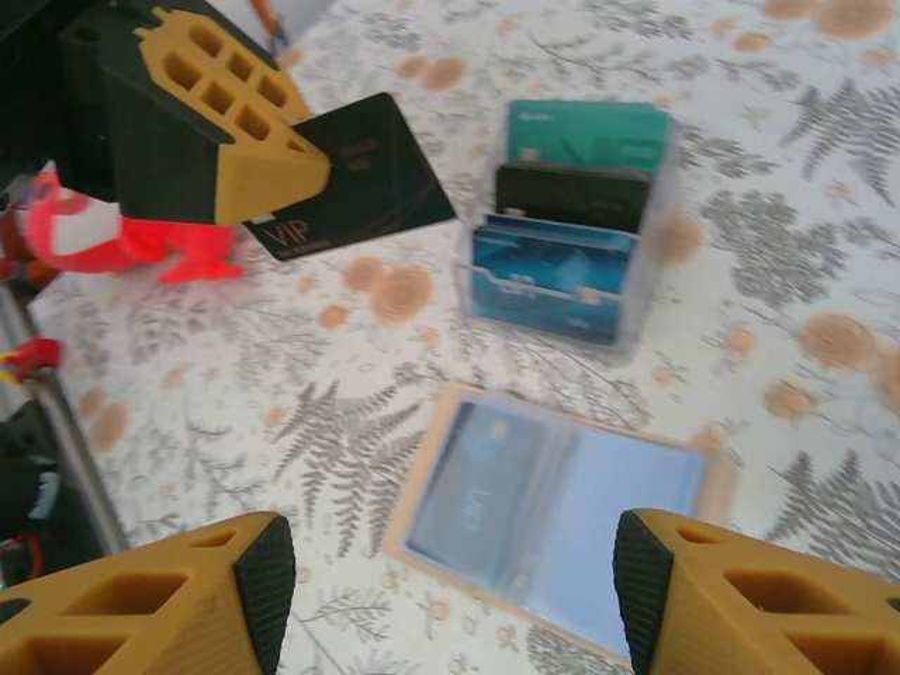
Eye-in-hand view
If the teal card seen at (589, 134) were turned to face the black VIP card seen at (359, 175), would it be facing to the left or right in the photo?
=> Left.
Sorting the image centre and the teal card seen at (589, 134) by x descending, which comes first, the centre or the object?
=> The object.
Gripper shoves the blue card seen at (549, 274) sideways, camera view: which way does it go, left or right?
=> Right.
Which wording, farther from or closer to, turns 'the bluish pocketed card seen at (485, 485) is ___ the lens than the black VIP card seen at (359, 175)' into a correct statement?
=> Farther from.
